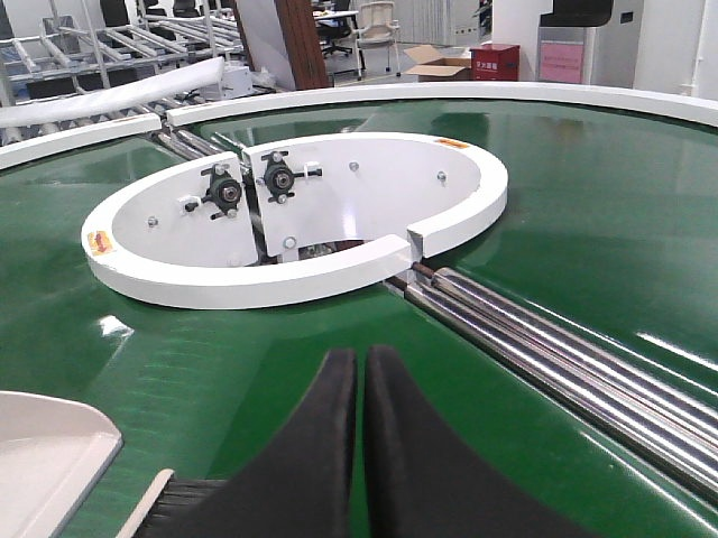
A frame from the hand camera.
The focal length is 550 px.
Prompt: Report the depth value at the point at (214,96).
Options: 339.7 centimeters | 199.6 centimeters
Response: 199.6 centimeters

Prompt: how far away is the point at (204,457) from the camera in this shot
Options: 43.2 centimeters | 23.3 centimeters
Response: 43.2 centimeters

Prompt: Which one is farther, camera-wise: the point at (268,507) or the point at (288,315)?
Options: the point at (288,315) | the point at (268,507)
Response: the point at (288,315)

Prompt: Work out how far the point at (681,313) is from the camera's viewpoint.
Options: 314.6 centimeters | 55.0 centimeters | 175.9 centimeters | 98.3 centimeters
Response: 55.0 centimeters

